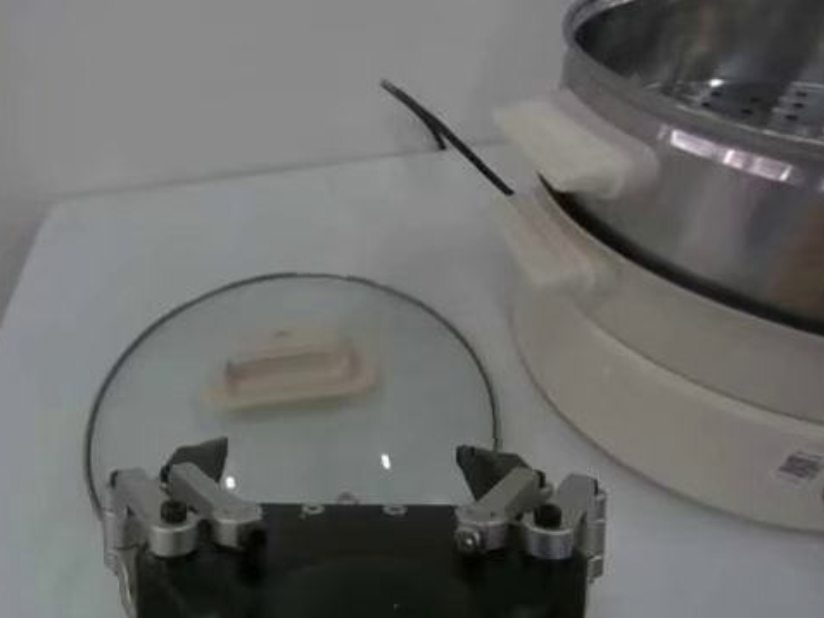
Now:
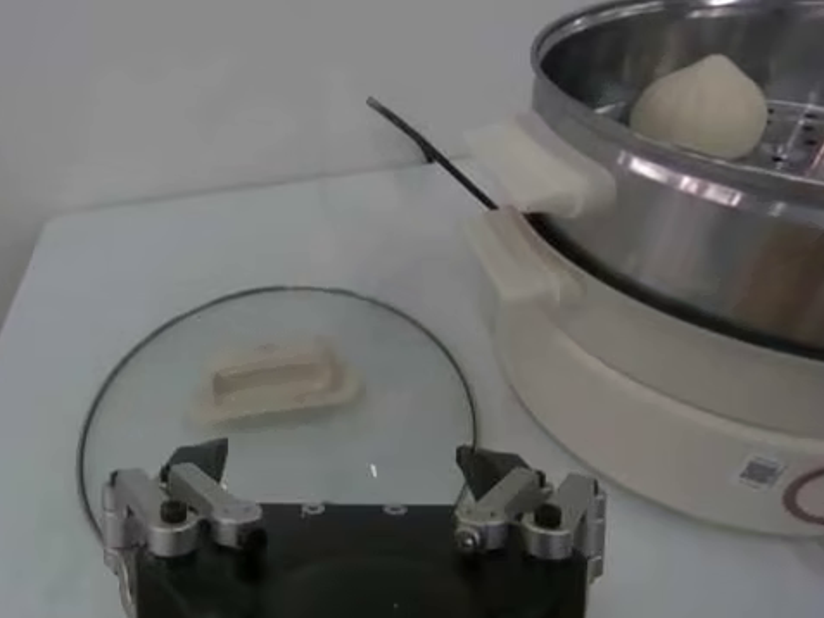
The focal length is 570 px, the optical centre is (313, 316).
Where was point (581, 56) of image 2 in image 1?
[618, 30]
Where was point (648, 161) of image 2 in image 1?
[692, 135]
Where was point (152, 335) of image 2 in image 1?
[161, 322]
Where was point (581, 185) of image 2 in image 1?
[621, 162]
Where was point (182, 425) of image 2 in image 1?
[193, 413]
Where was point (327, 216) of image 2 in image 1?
[339, 204]
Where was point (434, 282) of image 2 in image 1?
[450, 271]
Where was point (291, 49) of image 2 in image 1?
[304, 31]
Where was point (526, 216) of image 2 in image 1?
[556, 198]
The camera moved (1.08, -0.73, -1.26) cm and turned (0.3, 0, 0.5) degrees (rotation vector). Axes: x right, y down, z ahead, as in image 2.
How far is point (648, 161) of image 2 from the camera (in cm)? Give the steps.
In image 1: (692, 135)
Lens distortion: small
Corrected for the turn = (692, 135) rotated by (-0.3, 0, -0.5) degrees = (690, 135)
Shift in x = 690 - 648 = 42 px
Pixels from centre = 690 - 313 = 377 px
Depth = (focal length * move right - pixels from centre * move ahead) / shift = (570 * 1.08 - 377 * (-1.26)) / 42 = (615.6 - (-475.02)) / 42 = 1090.62 / 42 = 26.0 cm
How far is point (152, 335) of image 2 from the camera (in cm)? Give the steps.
In image 1: (161, 322)
Lens distortion: small
Corrected for the turn = (161, 322) rotated by (-0.3, 0, -0.5) degrees = (161, 326)
Shift in x = 161 - 152 = 9 px, too small to triangulate
Depth ≈ 47.8 cm
